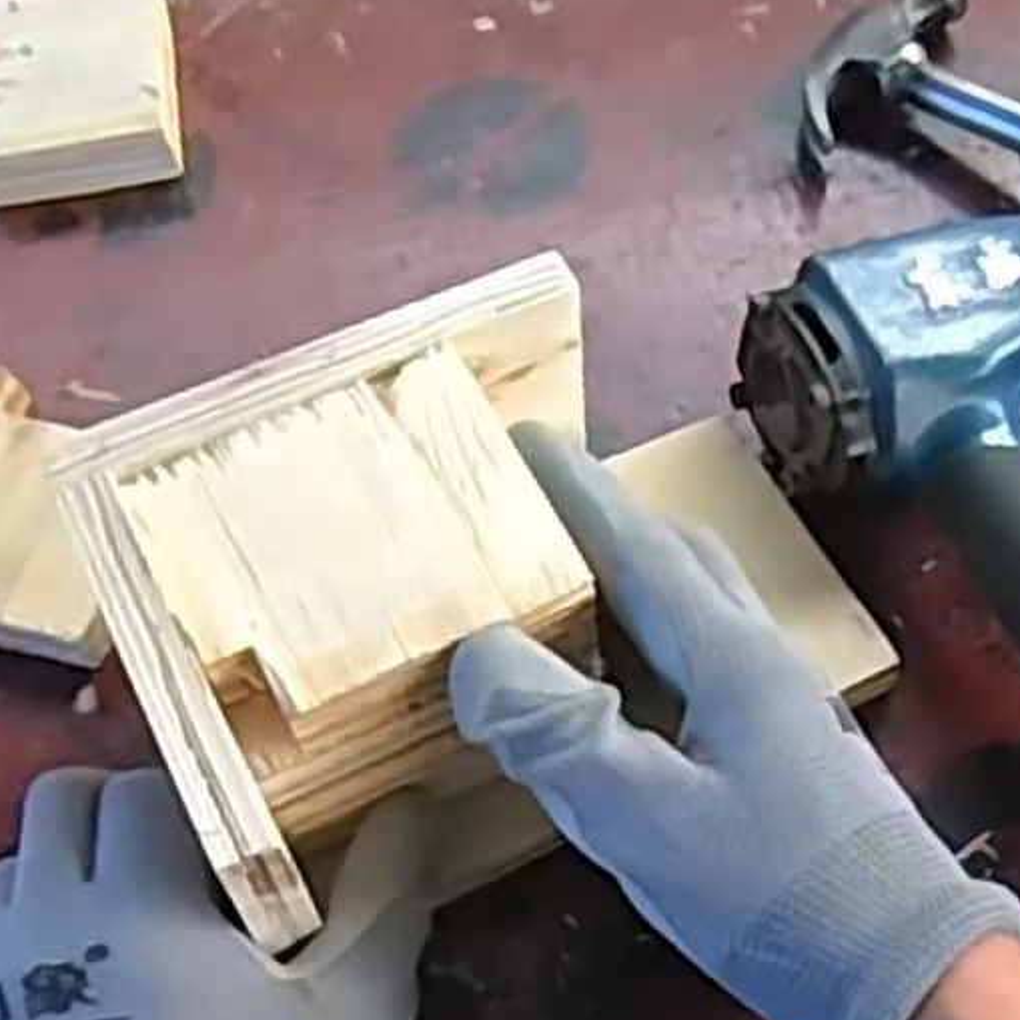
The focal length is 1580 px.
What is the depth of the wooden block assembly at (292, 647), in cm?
39.9
